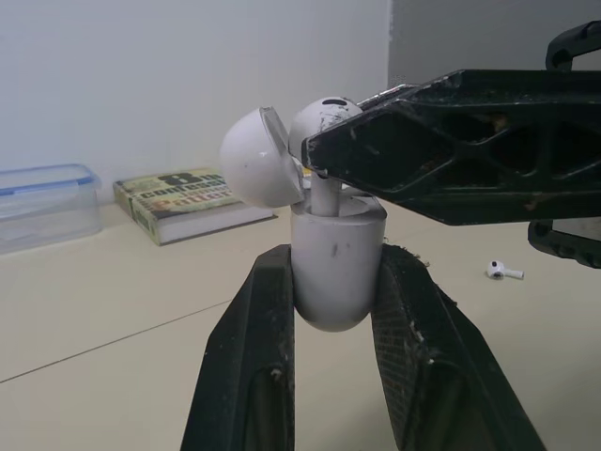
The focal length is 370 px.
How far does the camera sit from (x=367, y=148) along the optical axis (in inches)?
2.68

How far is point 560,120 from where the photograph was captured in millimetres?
62

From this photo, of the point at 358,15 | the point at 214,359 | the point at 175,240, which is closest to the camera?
the point at 214,359

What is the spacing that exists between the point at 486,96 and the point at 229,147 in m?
0.047

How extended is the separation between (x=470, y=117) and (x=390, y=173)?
0.054ft

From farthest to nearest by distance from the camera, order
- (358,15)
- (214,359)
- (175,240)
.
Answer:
(358,15), (175,240), (214,359)

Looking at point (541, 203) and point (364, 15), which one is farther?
point (364, 15)

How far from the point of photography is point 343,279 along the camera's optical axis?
76 mm

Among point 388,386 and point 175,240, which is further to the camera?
point 175,240

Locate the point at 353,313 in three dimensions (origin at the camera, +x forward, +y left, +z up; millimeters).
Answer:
(81, -11, -19)

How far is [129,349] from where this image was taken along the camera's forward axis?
0.252 metres

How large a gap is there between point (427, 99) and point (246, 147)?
0.033 meters

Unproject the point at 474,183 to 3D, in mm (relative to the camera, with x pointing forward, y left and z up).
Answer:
(66, -31, 7)

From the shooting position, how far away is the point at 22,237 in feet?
1.365

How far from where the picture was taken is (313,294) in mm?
79

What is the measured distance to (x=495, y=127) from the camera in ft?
0.205

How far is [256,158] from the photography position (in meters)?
0.069

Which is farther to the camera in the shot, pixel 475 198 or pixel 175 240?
pixel 175 240

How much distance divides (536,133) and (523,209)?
14 mm

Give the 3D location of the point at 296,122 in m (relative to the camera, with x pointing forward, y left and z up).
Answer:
(0.077, 0.001, 0.021)

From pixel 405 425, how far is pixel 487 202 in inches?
1.72

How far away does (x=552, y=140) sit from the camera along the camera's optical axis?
6.3 cm
